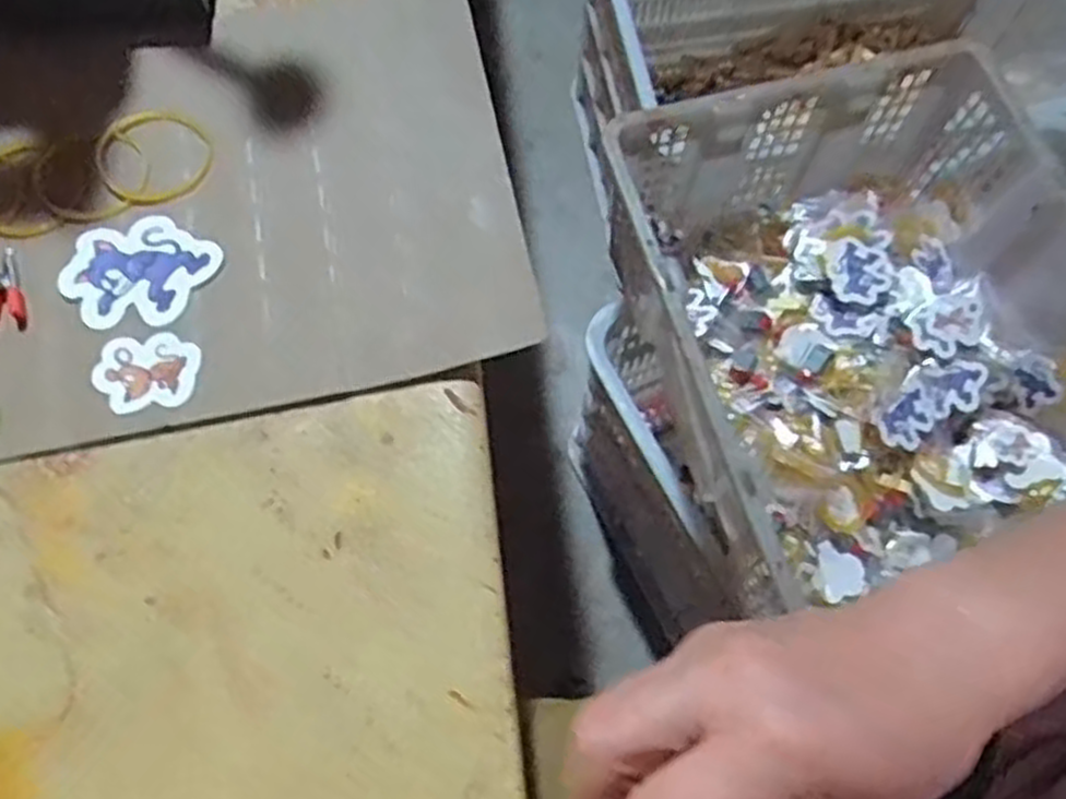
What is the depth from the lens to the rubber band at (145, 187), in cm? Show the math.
Edges: (96, 157), (213, 156)
Real size parallel to the image plane ≈ 5.3 cm
Size in pixels = √((213 − 96)² + (157 − 156)²) = 117 px
Focal length ≈ 860 px
Depth = focal length × real size ÷ size in pixels = 860 × 5.3 ÷ 117 = 39.0 cm
